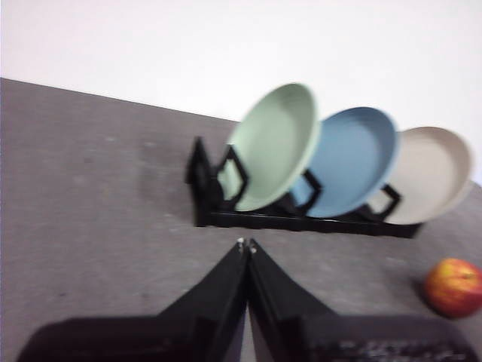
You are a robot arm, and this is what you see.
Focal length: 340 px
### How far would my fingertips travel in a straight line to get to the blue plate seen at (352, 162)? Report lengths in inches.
The gap from the gripper tips to the blue plate seen at (352, 162) is around 17.5 in.

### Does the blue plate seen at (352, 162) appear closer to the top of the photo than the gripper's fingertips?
Yes.

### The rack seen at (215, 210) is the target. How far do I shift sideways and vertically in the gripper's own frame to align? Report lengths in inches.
To center the rack seen at (215, 210) on the tool axis, the gripper moves 1.7 in left and 5.0 in down.

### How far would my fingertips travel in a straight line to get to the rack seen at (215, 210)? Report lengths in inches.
The gap from the gripper tips to the rack seen at (215, 210) is around 13.1 in.

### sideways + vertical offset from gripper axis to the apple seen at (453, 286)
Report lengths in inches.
Aligning the claw with the apple seen at (453, 286) in the gripper frame takes 10.3 in right and 8.1 in down.

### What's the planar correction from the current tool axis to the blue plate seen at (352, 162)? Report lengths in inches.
In the gripper's own frame, pointing the fingers straight at the blue plate seen at (352, 162) calls for a shift of 6.6 in right and 3.5 in down.

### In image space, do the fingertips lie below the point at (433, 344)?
No.

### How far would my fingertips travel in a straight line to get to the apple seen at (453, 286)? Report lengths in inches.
The gap from the gripper tips to the apple seen at (453, 286) is around 16.3 in.

